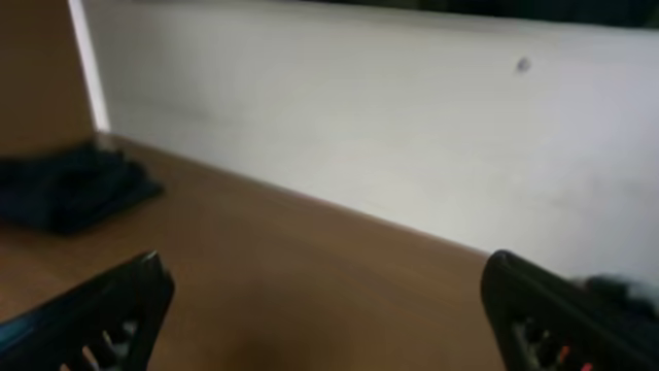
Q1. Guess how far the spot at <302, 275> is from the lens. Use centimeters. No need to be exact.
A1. Around 53 cm

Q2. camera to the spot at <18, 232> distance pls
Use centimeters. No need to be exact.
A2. Around 55 cm

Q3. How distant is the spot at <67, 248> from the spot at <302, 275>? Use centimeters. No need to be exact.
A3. Around 38 cm

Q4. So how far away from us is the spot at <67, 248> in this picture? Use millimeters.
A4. Around 530 mm

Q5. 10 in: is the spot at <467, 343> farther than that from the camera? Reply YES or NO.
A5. YES

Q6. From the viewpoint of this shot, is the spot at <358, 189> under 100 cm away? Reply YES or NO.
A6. YES

